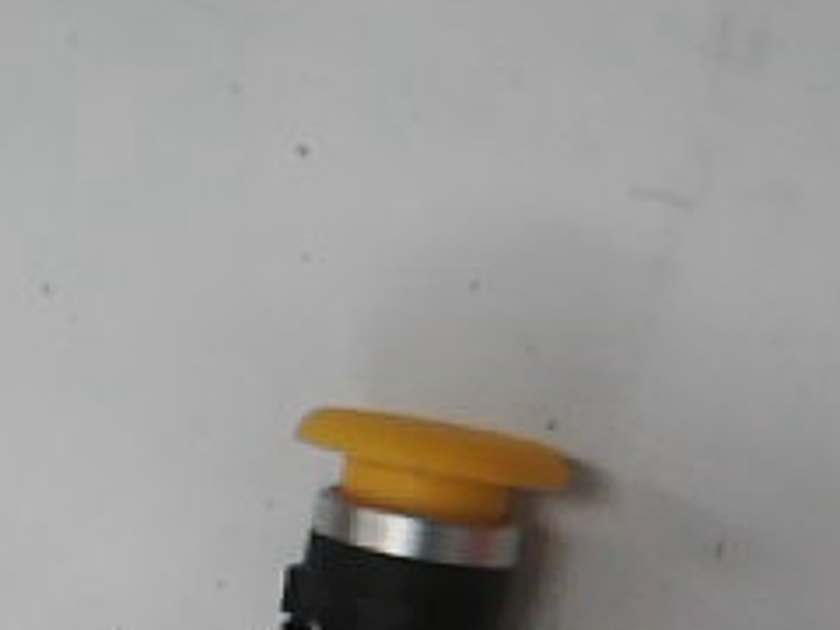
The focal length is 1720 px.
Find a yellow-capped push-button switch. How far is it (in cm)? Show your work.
Location: (449, 474)
Opposite edges: (423, 514), (439, 421)
Apparent size = √((439 − 423)² + (514 − 421)²) = 94 px
Real size ≈ 1.3 cm
Distance from the camera = focal length × real size ÷ apparent size = 1720 × 1.3 ÷ 94 = 23.8 cm
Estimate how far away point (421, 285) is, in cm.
26.2
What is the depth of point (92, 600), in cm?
27.4
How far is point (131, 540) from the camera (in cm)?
27.2
